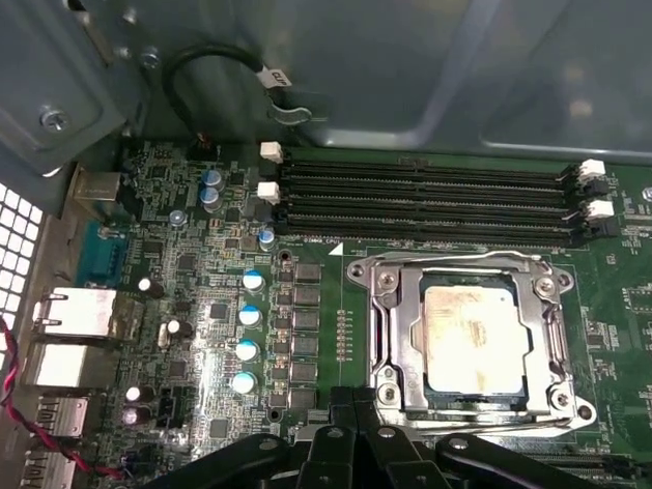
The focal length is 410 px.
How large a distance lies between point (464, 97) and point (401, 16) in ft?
0.161

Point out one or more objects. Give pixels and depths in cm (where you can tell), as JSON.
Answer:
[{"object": "cpu cover", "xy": [405, 338], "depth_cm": 16.8}, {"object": "thin wire lever", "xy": [452, 259]}]

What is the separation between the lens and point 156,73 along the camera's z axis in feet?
0.510

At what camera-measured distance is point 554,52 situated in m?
0.145

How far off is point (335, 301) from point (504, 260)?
79mm

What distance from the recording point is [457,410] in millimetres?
162

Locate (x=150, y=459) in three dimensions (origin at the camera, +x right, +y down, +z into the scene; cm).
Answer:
(-6.6, 8.1, 15.3)

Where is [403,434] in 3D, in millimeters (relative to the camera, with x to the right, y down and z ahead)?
(21, 52, 111)

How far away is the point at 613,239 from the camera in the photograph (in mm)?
193

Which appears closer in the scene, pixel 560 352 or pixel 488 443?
pixel 488 443

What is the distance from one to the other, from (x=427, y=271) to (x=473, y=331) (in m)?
0.031

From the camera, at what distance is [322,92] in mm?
173

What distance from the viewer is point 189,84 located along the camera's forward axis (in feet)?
0.537

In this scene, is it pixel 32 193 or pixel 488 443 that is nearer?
pixel 488 443

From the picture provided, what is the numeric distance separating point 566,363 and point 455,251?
2.51 inches

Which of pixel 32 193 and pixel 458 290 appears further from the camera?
pixel 458 290

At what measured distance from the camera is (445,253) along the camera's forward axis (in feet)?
0.610

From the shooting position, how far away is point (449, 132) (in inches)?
7.54
